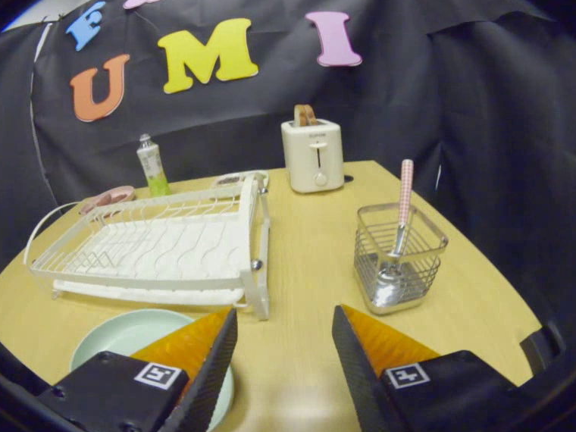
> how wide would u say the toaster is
~12.4cm
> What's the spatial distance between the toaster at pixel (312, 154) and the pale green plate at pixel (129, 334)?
~49.2cm
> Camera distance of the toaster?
~50.1cm
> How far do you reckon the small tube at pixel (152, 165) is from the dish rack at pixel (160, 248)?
~33.3cm
